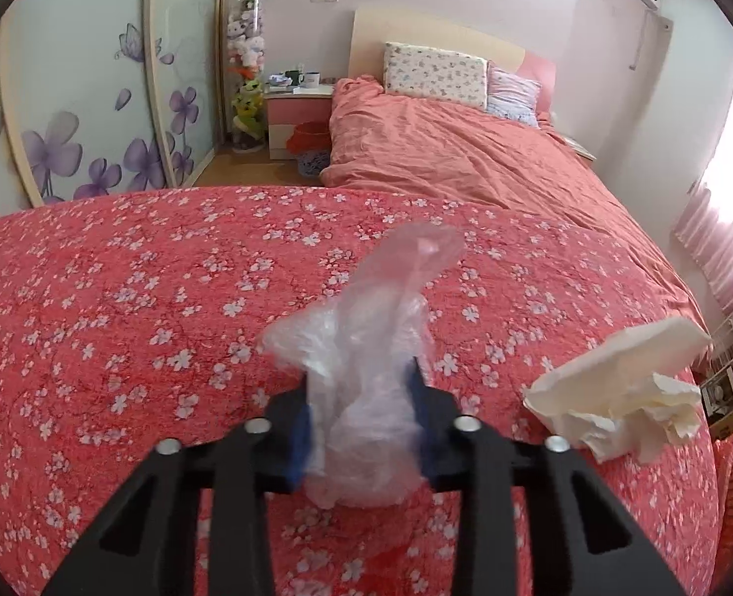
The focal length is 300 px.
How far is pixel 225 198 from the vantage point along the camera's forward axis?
23.8 centimetres

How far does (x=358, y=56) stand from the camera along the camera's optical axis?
1.475 meters

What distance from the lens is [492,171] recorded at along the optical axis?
0.965 metres

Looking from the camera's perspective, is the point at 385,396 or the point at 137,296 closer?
the point at 385,396

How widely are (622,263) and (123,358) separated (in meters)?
0.472

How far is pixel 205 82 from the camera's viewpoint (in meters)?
1.366

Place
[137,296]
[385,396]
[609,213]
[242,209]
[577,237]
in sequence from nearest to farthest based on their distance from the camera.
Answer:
1. [385,396]
2. [137,296]
3. [242,209]
4. [577,237]
5. [609,213]

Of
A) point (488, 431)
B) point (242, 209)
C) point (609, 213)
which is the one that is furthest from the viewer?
point (609, 213)

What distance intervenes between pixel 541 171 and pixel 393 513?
1.400 meters

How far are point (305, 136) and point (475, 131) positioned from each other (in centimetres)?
94.0

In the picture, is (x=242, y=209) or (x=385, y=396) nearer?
(x=385, y=396)

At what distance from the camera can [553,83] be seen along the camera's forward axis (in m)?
1.556

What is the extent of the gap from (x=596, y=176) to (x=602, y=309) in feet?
5.678

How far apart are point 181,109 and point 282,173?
75.9 cm

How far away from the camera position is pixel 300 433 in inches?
3.07

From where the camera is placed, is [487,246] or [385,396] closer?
[385,396]

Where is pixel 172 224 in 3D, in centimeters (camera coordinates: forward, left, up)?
(20.9, 16.0, 6.0)

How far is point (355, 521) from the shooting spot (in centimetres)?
10.6

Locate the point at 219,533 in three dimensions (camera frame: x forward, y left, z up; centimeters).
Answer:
(4.0, 2.8, -4.5)

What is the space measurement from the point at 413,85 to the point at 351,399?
6.253 ft

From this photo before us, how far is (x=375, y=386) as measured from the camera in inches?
4.04

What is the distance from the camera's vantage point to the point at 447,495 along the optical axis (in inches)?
4.58

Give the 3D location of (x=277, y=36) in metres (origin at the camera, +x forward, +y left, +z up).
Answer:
(1.388, 0.579, 1.714)
